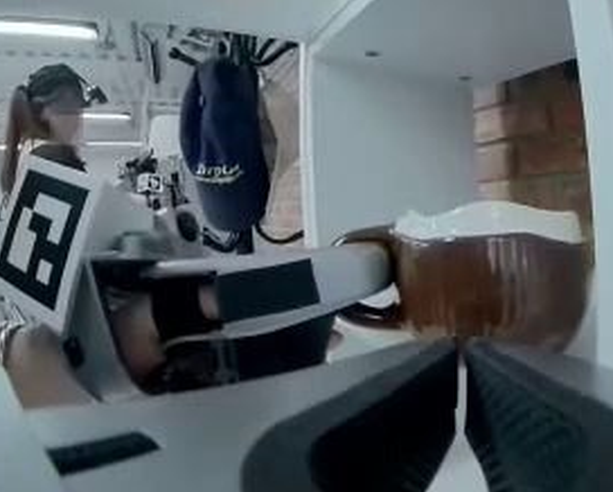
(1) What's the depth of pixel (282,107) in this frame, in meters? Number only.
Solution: 0.612
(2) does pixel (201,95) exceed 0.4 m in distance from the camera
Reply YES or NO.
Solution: YES
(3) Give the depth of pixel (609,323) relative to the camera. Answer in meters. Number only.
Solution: 0.085
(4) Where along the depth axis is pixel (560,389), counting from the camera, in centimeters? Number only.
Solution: 6.3
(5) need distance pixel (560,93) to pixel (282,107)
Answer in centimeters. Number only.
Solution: 47.1
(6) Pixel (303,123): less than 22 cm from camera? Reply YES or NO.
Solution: NO
